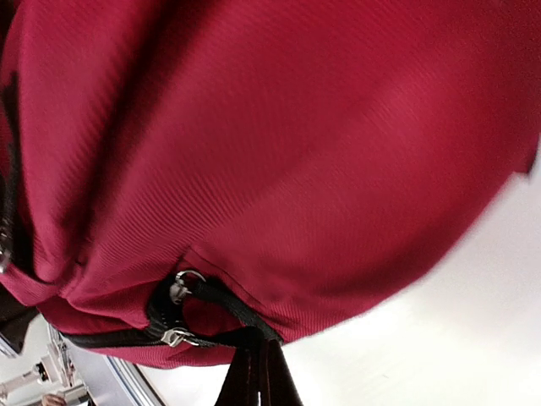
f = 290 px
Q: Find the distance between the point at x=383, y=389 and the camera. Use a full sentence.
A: From where the picture was taken, the point at x=383, y=389 is about 13.9 cm away.
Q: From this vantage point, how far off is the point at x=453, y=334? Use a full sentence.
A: The distance from the camera to the point at x=453, y=334 comes out to 11.4 cm.
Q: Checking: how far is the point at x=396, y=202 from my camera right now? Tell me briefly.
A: The point at x=396, y=202 is at a depth of 10.4 cm.
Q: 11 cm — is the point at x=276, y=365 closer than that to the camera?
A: yes
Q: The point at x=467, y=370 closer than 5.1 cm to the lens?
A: no
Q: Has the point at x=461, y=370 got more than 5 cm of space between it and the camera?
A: yes
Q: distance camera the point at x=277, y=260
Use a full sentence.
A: The distance from the camera to the point at x=277, y=260 comes out to 12.7 cm.
